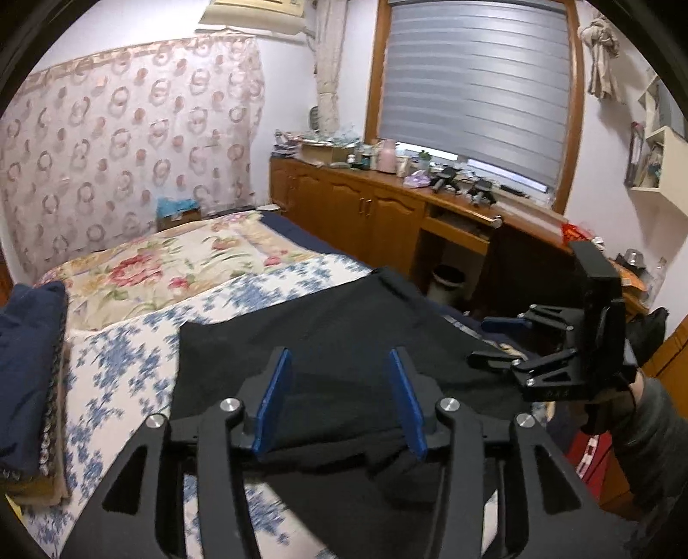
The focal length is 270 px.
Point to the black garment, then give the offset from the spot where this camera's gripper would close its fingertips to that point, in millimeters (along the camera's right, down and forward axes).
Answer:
[345,334], offset (5, 28, 206)

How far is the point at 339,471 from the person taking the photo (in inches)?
7.32

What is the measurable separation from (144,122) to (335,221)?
5.295ft

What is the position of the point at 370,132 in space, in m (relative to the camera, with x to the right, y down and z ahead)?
(0.224, -1.171, 1.775)

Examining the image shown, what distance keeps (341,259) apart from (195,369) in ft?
1.137

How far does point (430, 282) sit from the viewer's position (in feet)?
5.284

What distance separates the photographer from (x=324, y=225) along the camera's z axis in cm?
188.0

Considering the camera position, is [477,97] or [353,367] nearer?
[353,367]

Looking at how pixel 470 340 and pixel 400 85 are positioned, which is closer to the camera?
pixel 470 340

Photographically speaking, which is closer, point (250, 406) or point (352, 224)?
point (250, 406)

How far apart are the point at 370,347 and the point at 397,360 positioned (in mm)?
218

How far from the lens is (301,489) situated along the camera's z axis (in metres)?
0.169

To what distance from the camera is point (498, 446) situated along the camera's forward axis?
6.1 cm

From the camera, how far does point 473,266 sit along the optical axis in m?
1.520

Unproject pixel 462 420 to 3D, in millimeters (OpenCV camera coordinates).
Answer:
(36, 41, 67)

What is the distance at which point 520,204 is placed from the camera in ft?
3.973

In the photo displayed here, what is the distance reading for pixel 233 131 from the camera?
1.684 metres

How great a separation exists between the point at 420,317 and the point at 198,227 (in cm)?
130.1
